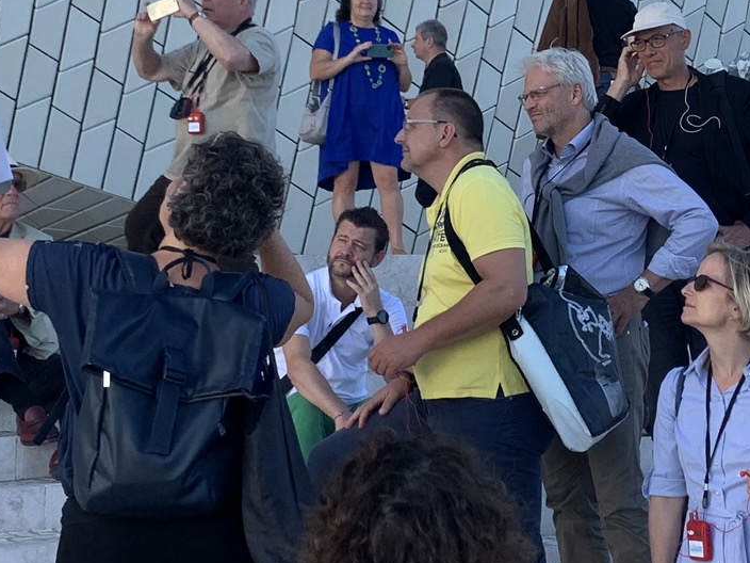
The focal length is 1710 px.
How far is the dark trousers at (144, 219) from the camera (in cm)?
326.4
